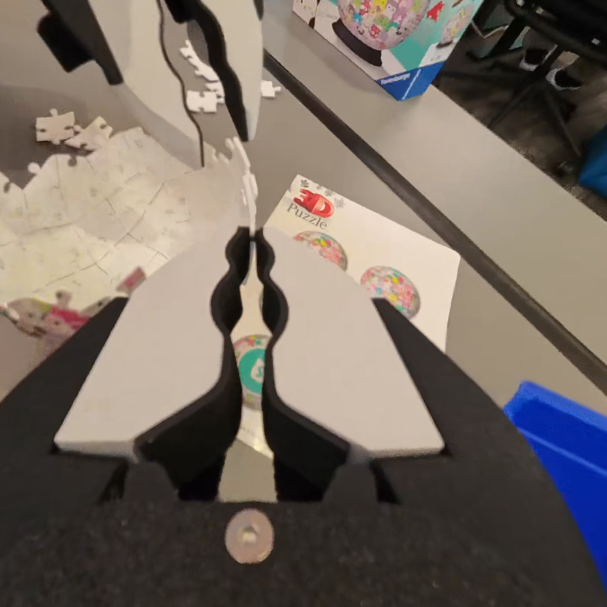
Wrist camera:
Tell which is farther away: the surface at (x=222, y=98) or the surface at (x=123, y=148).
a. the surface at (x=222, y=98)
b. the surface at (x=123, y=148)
a
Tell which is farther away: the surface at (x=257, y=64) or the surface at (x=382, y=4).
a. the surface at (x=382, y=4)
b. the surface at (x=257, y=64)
a
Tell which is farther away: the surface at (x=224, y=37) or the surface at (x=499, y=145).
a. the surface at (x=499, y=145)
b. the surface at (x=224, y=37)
a
